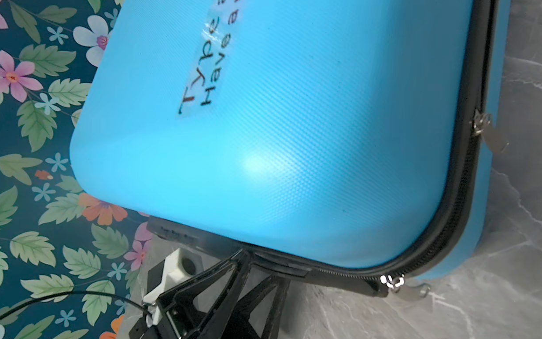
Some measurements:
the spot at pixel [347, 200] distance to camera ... 4.1 inches.
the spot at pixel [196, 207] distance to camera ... 5.9 inches.
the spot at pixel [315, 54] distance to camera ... 4.2 inches.
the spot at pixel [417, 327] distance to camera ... 8.4 inches.
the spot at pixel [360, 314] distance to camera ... 9.9 inches.
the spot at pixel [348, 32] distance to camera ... 4.1 inches.
